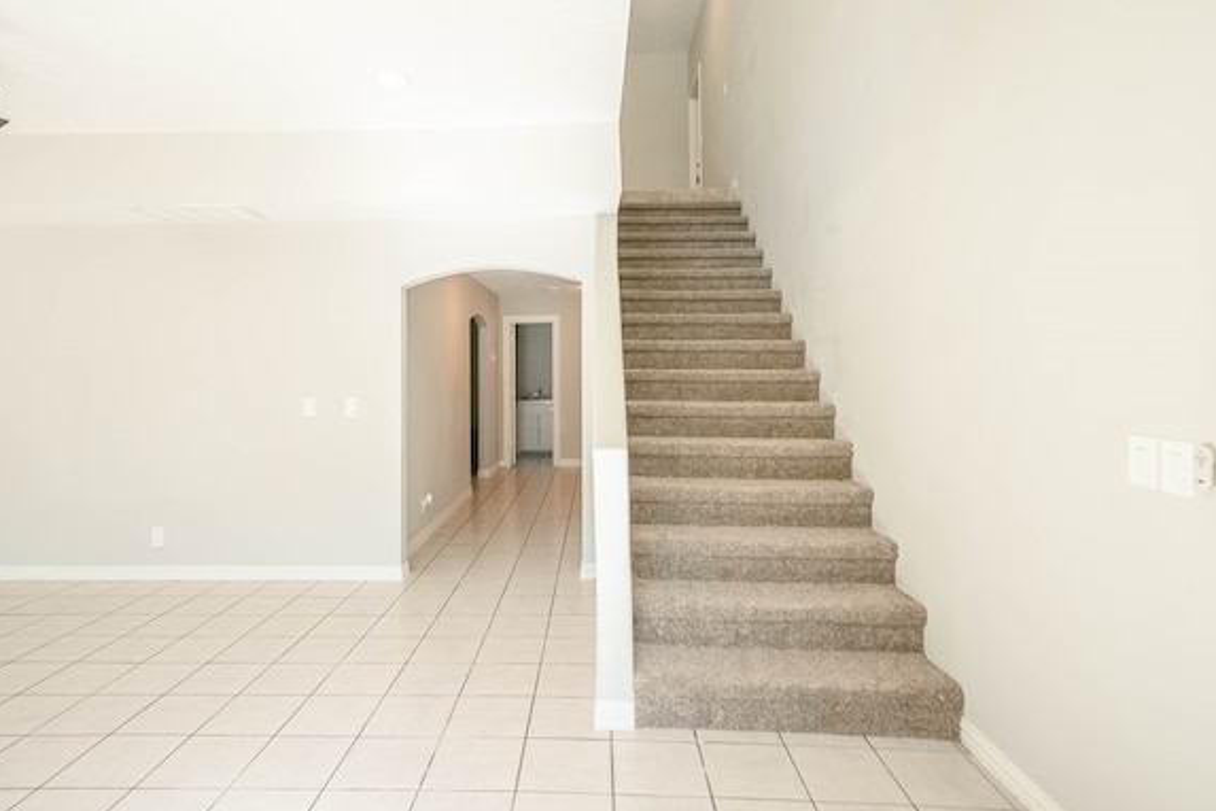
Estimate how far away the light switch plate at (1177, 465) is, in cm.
134.9
